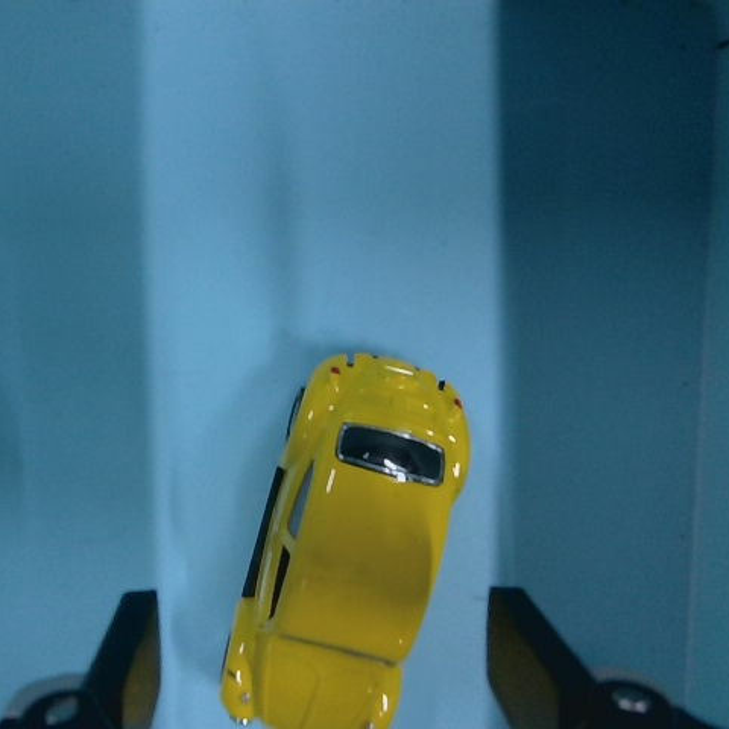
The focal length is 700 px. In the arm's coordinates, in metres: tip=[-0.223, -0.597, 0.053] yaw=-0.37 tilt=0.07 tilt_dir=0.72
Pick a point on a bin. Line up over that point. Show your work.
Bin: pixel (25, 306)
Where the gripper would land: (319, 612)
Offset right in the picture ≈ -0.076 m
Offset up in the picture ≈ 0.075 m
Picture right, in the arm's axes = (cos(yaw), sin(yaw)) = (cos(-0.37), sin(-0.37)) = (0.932, -0.362)
Picture up, in the arm's axes = (-sin(yaw), cos(yaw)) = (0.362, 0.932)
Move = offset right × picture right + offset up × picture up = -0.076 × (0.932, -0.362) + 0.075 × (0.362, 0.932) = (-0.044, 0.097) m
Target = tip + move = (-0.223, -0.597) + (-0.044, 0.097) = (-0.267, -0.500) m
Length of the move = √((-0.044)² + 0.097²) = 0.107 m
Lined up to begin with (within 0.02 m)? 0.107 ≥ 0.02, so no
